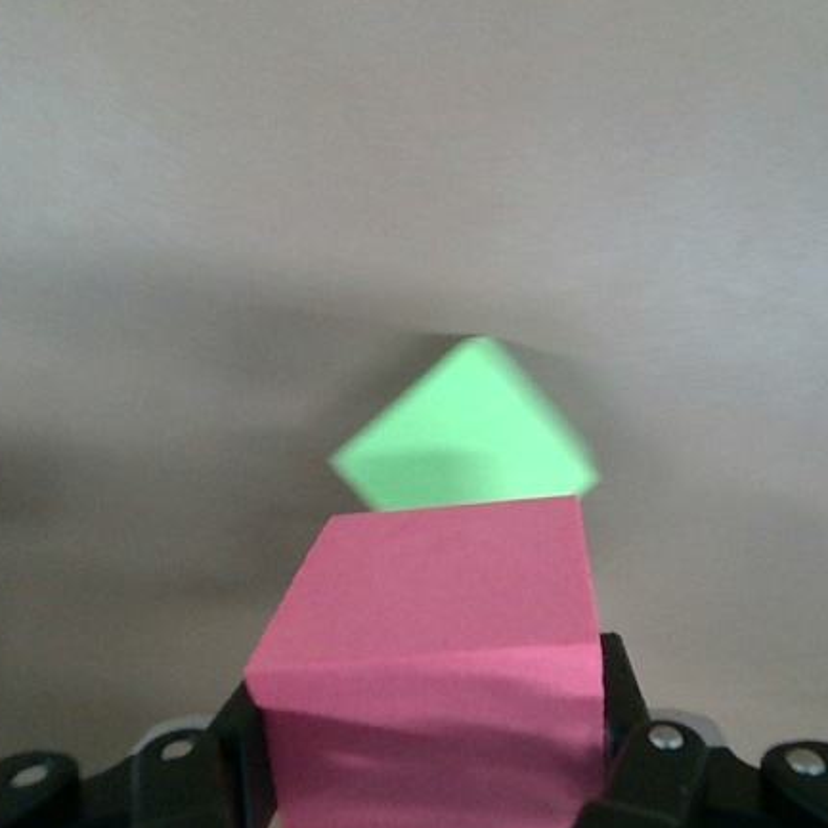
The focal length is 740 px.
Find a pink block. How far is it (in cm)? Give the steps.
Position in the image: (425, 668)
Endpoints: (255, 698), (601, 669)
Apparent span = √((601 - 255)² + (698 - 669)²) = 347 px
Real span ≈ 5.9 cm
Depth = focal length · real span / apparent span = 740 · 5.9 / 347 = 12.6 cm
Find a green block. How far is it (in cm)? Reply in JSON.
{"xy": [473, 436], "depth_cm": 22.9}
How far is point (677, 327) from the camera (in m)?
0.283
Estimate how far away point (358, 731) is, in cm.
11.8
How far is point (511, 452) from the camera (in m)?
0.229
